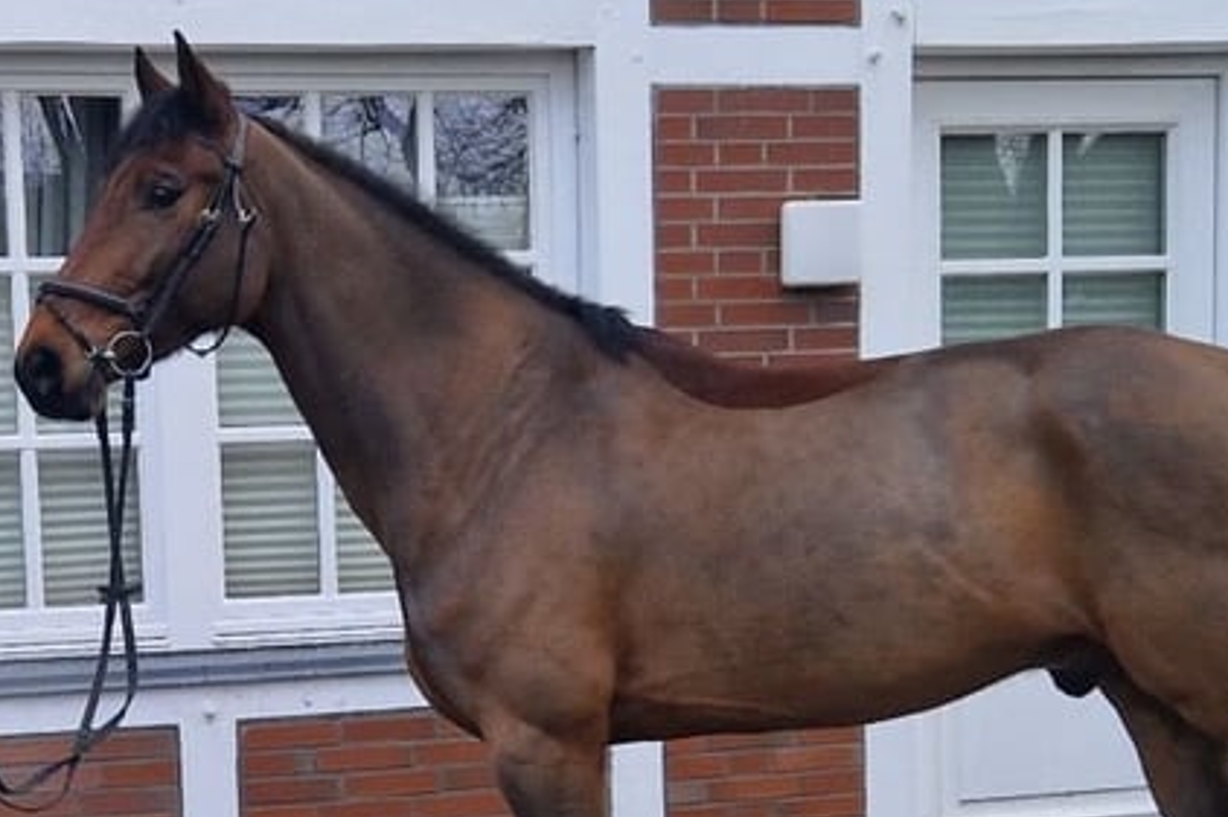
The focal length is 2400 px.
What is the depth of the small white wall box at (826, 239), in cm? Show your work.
Edges: (821, 199), (821, 289)
True size ≈ 22.7 cm
Apparent size = 289 - 199 = 90 px
Distance from the camera = focal length × true size / apparent size = 2400 × 22.7 / 90 = 605.3 cm
